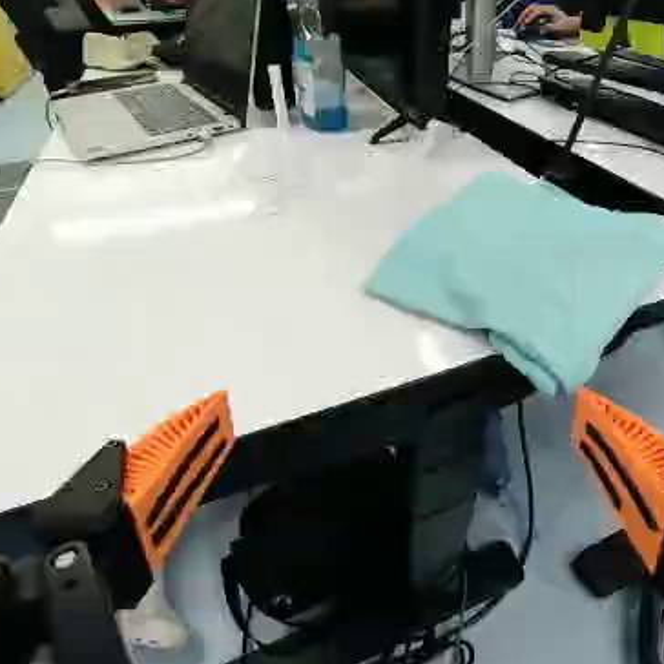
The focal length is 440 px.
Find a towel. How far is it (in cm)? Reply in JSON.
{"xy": [526, 270], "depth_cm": 38.3}
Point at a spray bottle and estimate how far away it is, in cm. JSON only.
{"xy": [321, 79], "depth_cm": 63.1}
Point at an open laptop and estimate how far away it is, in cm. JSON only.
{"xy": [172, 104], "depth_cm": 73.0}
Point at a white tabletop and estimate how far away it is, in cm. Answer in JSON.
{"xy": [161, 305], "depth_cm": 36.0}
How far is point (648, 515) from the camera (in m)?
0.13
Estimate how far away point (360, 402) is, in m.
0.30
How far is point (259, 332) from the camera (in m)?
0.34
